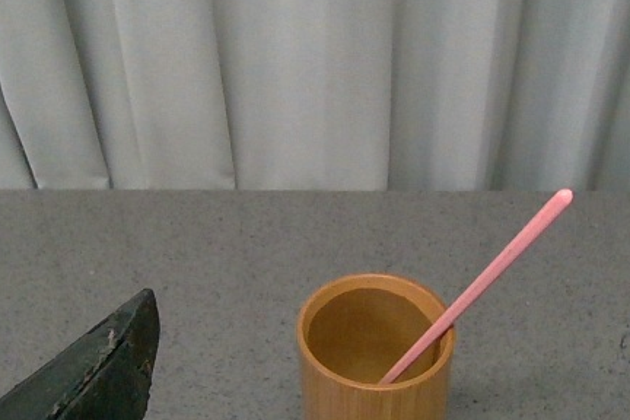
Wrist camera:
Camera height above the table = 13.8 inches
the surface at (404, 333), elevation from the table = 3.8 inches
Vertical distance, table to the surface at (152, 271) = 0.0 inches
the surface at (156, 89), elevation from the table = 4.8 inches
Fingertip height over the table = 11.0 inches
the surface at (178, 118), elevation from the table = 3.5 inches
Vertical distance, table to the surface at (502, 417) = 0.0 inches
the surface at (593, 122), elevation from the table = 2.8 inches
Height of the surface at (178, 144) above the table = 2.3 inches
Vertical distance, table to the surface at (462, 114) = 3.3 inches
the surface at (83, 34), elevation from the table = 6.6 inches
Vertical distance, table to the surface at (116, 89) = 4.5 inches
